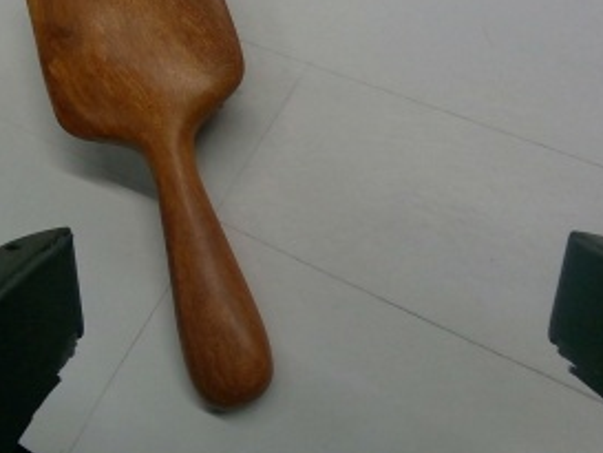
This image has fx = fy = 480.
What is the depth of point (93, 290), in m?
0.196
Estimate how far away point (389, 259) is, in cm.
19.1
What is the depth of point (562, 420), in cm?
16.3
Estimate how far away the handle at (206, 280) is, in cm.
17.4
